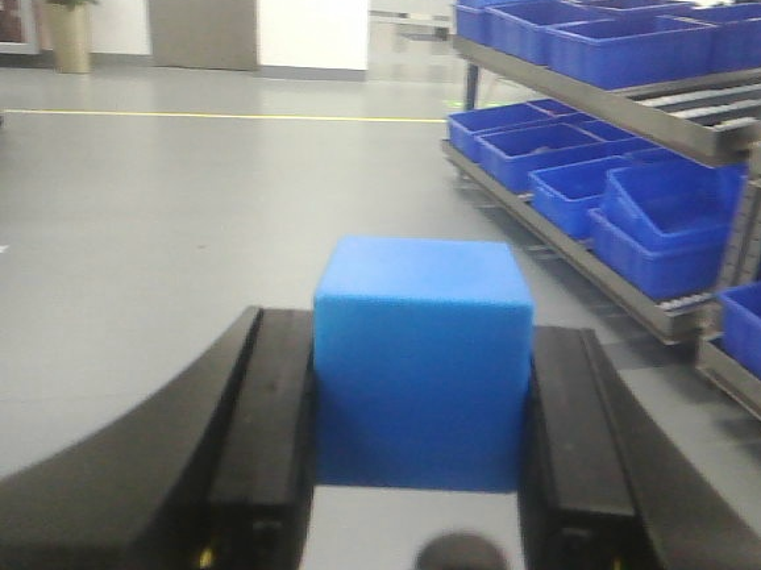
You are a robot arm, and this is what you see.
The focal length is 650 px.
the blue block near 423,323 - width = 0.1 ft
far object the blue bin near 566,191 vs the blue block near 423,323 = the blue bin
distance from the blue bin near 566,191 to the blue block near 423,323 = 7.9 ft
